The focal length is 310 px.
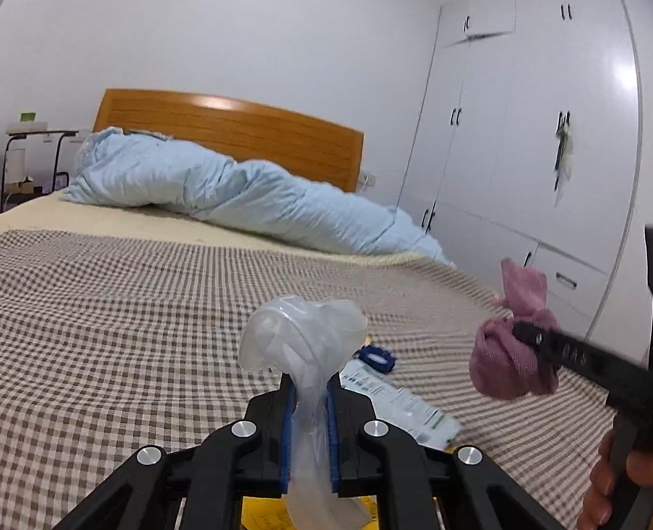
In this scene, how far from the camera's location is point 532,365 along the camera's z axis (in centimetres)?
16.9

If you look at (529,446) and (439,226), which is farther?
(439,226)

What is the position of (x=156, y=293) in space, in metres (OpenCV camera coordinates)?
(-0.262, 0.039, 0.426)

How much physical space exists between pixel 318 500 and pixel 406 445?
40mm

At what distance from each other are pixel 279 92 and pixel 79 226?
1552 mm

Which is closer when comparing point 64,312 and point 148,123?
point 64,312

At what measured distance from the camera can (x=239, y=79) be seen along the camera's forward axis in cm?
164.4

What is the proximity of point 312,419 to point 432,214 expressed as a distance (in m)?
2.051

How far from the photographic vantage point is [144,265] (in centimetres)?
50.7

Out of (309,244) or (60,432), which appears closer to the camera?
(60,432)

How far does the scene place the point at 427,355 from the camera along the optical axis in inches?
18.29

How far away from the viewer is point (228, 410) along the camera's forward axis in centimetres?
25.1

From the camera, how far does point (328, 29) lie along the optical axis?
1709mm

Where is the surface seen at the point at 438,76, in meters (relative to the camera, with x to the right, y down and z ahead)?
(0.880, -1.479, 1.960)

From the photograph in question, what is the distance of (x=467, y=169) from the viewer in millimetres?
1697

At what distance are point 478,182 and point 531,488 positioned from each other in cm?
171.5

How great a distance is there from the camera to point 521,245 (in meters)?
1.323
